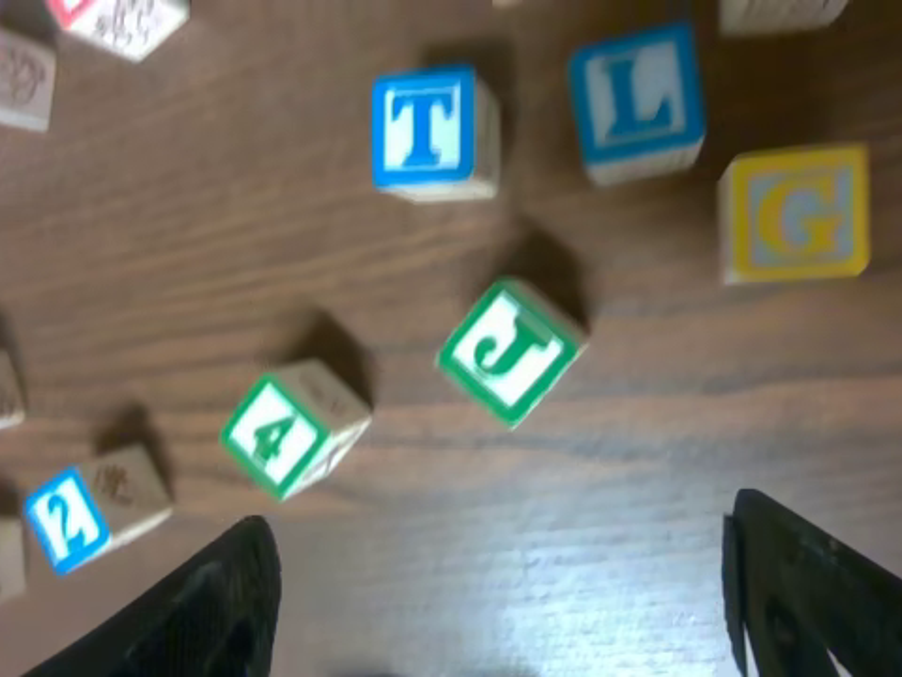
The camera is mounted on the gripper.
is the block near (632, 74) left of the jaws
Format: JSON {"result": false}
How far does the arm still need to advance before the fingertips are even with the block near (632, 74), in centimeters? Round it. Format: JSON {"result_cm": 9}
